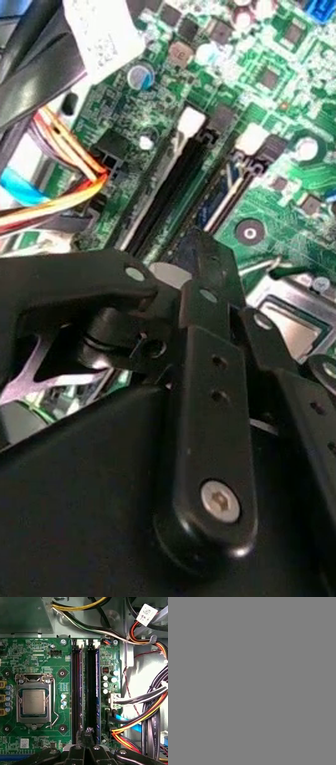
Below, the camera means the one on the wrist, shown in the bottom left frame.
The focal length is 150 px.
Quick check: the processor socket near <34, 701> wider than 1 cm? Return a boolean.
true

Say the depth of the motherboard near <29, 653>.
20.9 cm

